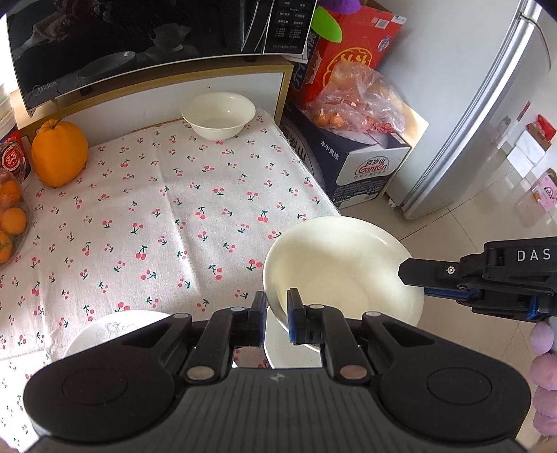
Prompt: What is the depth value of the spot at pixel 194,185? Roughly is fine.
Response: 0.32 m

Prompt: Depth estimate for the spot at pixel 352,35, please. Roughly is fine.
Response: 0.44 m

Prompt: Is the spot at pixel 355,112 or is the spot at pixel 480,182 the farther one from the camera?
Response: the spot at pixel 480,182

Prompt: dist the spot at pixel 194,185 to the spot at pixel 186,265? Roughly is fine.
Response: 0.11 m

Prompt: Estimate the real-world distance between the spot at pixel 480,182 and the spot at pixel 355,112. Roughly is fine.
Response: 1.15 m

Prompt: From the camera, how far is the spot at pixel 328,109? Roughly is fine.
Response: 0.55 m

Prompt: The spot at pixel 186,265 vs the spot at pixel 473,203, which is nearer the lens?
Response: the spot at pixel 186,265

